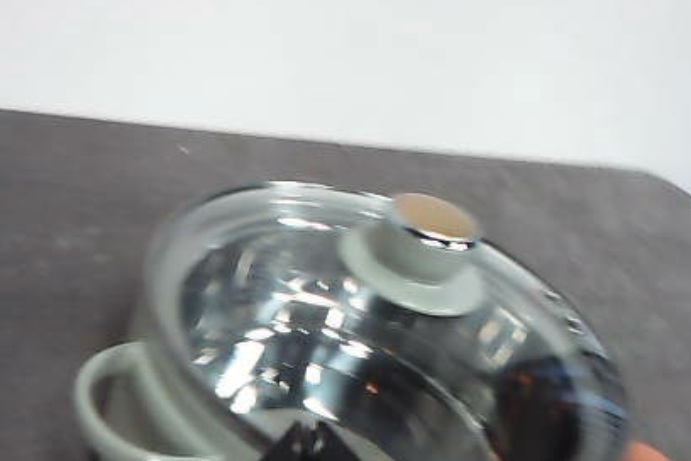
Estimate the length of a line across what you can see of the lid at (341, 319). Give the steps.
Actual span ~ 23.8 cm
Endpoints: (154, 239), (623, 439)
Apparent span = sqrt((623 - 154)**2 + (439 - 239)**2) = 510 px
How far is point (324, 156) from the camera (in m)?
0.846
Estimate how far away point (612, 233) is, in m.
0.898
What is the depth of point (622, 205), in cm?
98.0
